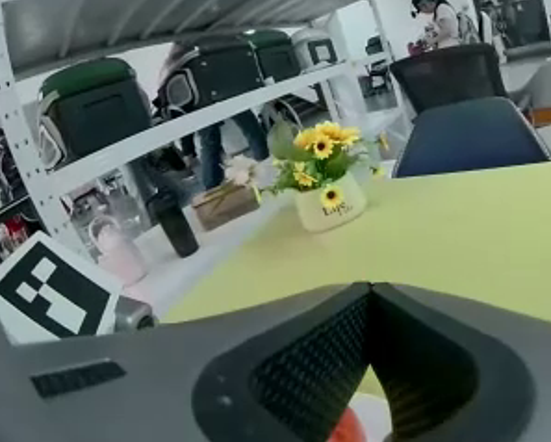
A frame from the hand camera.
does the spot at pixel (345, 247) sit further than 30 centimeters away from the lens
yes
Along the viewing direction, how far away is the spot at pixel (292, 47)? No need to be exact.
The estimated depth of the spot at pixel (292, 47) from the camera is 119 centimeters.
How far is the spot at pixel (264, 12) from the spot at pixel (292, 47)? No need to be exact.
Going straight from the spot at pixel (264, 12) to the spot at pixel (292, 47) covers 38 centimeters.
